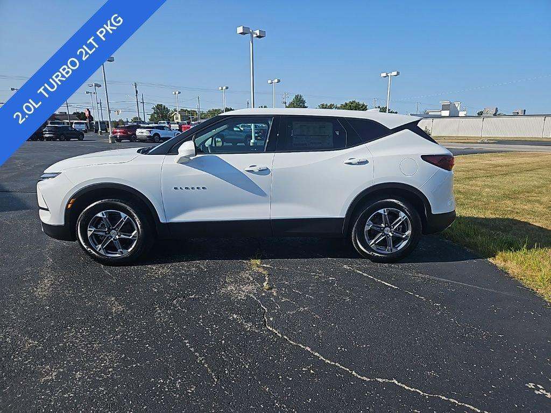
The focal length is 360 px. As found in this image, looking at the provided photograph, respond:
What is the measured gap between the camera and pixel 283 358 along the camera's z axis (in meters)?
2.57

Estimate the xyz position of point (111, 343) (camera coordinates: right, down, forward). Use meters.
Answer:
(-1.24, 1.04, 2.71)

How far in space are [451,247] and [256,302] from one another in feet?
10.1

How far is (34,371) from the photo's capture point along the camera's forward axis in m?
2.40

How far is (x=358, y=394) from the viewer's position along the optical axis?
7.32 ft

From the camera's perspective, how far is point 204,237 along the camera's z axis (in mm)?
4160

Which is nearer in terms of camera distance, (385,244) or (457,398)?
(457,398)

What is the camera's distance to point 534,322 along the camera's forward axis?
308 cm

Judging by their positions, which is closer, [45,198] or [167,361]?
[167,361]

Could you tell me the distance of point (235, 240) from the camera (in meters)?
5.14

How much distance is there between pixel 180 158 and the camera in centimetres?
389

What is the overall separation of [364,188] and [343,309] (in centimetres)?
147

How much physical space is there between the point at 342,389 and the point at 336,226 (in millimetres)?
2163

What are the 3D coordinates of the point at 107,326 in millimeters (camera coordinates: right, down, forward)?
(-1375, 979, 2947)

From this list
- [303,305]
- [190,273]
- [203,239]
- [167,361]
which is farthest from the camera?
[203,239]

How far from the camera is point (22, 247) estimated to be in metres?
4.74

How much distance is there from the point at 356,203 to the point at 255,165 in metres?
1.24

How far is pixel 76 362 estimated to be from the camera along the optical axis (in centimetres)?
250

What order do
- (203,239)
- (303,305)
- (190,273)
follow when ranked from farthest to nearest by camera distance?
(203,239), (190,273), (303,305)

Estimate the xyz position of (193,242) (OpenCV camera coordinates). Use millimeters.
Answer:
(-1134, 498, 5016)

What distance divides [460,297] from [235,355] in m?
2.30

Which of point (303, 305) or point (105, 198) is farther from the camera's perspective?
point (105, 198)

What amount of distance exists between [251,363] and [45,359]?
1441mm
